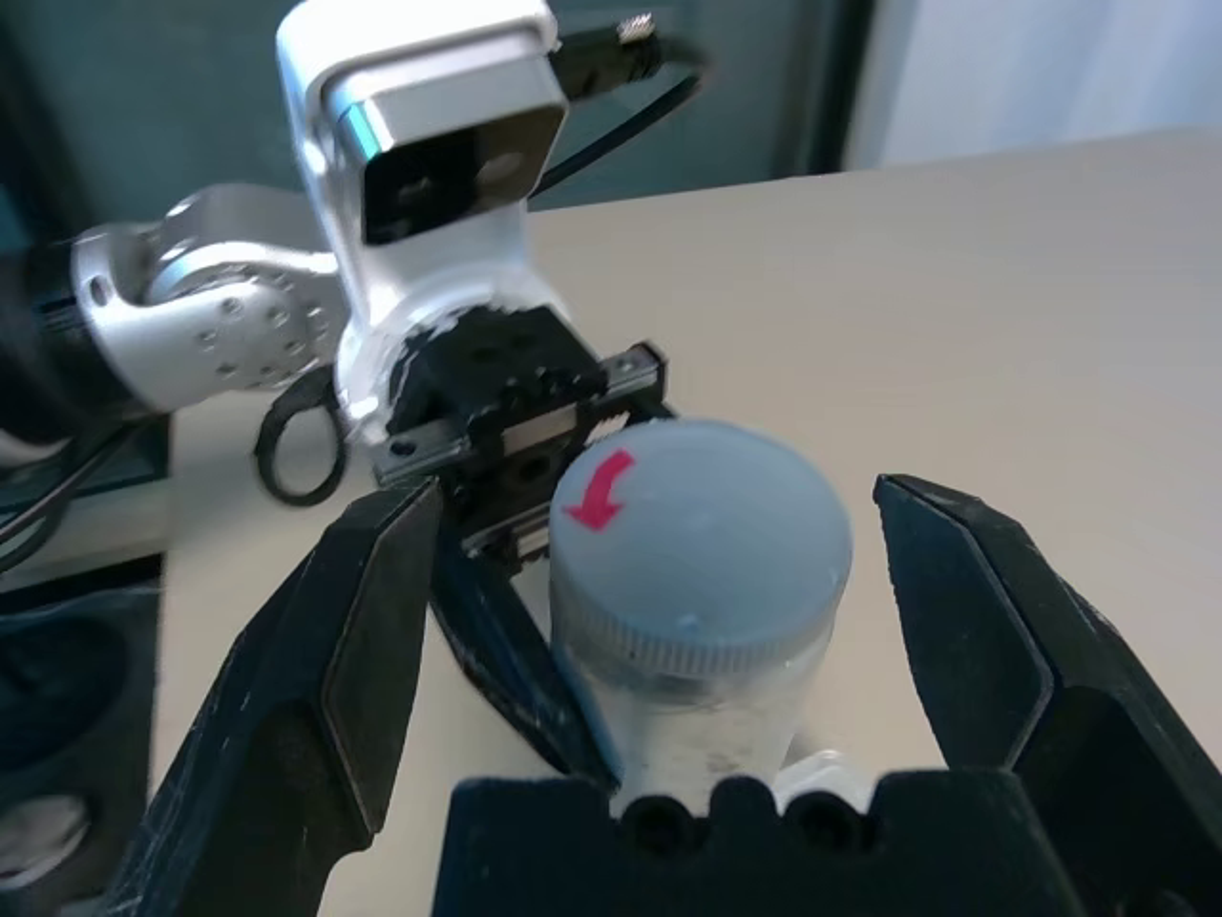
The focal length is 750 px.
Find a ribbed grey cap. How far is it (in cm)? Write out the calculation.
Pixel: (701, 543)
Opposite edges: (552, 549), (850, 549)
Size in pixels = 850 - 552 = 298 px
True size: about 5.5 cm
Distance = focal length * true size / size in pixels = 750 * 5.5 / 298 = 13.8 cm
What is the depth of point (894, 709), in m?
0.341
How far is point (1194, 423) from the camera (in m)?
0.520
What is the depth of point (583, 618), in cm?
13.5
